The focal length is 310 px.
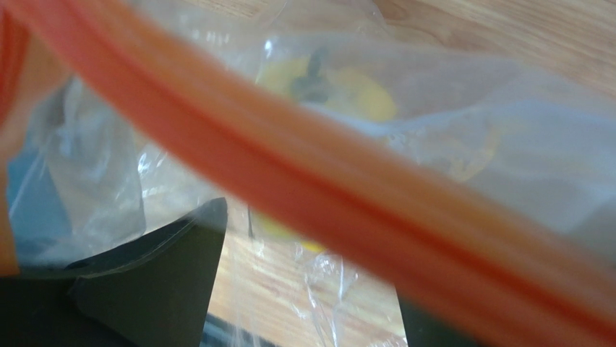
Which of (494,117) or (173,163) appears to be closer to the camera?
(494,117)

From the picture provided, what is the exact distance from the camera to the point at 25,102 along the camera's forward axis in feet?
0.736

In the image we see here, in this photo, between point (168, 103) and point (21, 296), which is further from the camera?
point (168, 103)

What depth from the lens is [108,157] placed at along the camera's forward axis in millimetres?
233

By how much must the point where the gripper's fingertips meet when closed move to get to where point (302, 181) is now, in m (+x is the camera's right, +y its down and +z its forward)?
(-0.001, -0.011, 0.054)

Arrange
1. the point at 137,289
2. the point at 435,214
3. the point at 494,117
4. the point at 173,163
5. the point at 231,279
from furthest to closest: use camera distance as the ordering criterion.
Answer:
the point at 231,279, the point at 173,163, the point at 435,214, the point at 494,117, the point at 137,289

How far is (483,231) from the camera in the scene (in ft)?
0.607

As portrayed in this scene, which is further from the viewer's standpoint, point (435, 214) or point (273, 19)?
point (435, 214)

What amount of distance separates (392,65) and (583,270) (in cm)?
16.1

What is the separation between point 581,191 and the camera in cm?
16.3

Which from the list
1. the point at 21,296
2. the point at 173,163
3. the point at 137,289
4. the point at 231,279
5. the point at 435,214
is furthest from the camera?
the point at 231,279

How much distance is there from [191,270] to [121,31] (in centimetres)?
17.2

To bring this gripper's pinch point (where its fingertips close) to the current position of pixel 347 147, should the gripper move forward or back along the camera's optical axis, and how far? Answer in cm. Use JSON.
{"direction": "forward", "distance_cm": 3.9}

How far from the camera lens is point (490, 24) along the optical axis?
146 mm

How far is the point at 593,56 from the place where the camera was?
5.56 inches

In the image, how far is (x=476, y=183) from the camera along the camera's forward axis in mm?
176

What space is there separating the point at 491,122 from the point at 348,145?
7.7 cm

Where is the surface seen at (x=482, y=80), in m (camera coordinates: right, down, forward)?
(0.089, -0.046, 0.155)

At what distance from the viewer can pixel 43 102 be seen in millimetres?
224

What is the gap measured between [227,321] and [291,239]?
11.1cm

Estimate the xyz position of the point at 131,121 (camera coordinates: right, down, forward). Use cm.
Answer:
(-12.3, -3.5, 21.9)

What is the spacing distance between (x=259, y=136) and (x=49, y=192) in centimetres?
19.3

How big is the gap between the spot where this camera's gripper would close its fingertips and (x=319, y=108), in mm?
64

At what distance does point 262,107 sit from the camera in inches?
7.65

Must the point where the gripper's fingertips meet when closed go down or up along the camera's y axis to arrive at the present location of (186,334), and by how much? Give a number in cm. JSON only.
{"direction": "down", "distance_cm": 3.5}

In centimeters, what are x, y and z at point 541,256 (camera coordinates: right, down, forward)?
(13.9, 5.0, 18.2)

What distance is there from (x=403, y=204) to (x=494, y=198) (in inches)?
1.99
